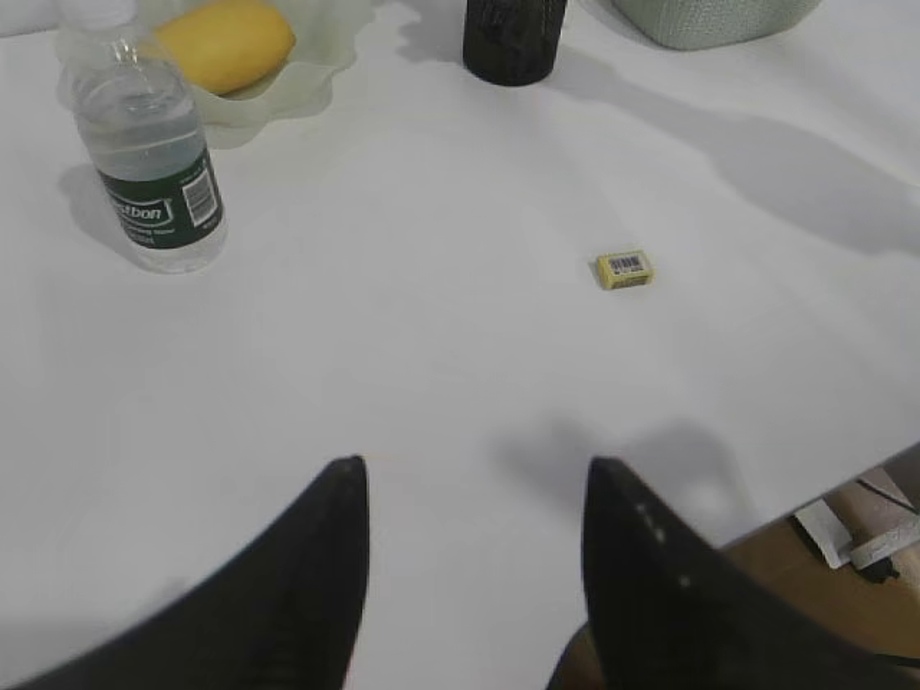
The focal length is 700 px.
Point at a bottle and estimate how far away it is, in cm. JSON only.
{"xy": [122, 86], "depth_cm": 34.4}
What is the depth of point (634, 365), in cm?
41.5
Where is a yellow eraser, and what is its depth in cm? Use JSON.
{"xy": [627, 269], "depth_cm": 44.6}
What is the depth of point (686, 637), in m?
0.07
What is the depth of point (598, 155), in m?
0.53
